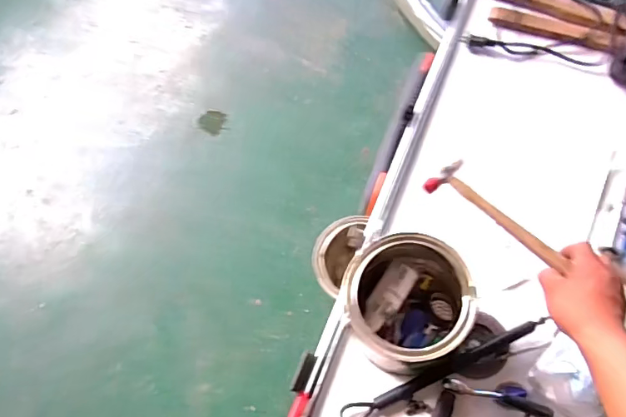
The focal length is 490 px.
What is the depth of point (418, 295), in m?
0.586
